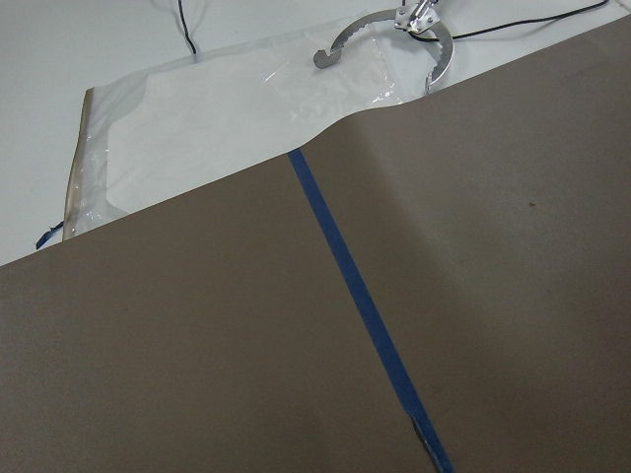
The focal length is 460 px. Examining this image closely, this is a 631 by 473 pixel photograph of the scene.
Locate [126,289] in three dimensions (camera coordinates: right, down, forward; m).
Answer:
(-0.128, 0.034, 0.310)

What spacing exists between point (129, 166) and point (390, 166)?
318 millimetres

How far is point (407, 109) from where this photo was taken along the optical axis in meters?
0.34

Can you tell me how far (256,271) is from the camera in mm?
299

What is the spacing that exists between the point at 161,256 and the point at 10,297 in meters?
0.11

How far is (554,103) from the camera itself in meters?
0.32

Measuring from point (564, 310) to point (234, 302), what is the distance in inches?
7.58

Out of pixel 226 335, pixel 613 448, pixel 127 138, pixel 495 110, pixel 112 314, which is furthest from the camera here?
pixel 127 138

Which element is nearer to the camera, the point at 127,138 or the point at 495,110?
the point at 495,110

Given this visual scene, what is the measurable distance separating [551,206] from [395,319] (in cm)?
12.2

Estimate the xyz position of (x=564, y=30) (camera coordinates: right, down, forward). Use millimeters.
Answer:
(277, -233, 508)

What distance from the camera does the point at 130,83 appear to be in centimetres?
58.1

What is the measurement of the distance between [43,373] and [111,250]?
0.09 meters

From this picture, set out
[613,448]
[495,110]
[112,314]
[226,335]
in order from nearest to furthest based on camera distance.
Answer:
[613,448], [226,335], [112,314], [495,110]

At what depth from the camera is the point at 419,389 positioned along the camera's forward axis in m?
0.24

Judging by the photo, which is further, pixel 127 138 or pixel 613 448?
pixel 127 138

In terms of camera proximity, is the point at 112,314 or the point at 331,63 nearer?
the point at 112,314

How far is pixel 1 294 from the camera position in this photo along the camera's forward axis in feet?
1.07

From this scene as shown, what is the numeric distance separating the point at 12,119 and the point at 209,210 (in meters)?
0.43

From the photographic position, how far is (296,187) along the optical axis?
32.6 cm

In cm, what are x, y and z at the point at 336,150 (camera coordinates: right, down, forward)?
(1.5, -6.5, 33.3)

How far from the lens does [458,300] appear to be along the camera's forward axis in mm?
265

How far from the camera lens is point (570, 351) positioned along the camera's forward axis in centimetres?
24.1
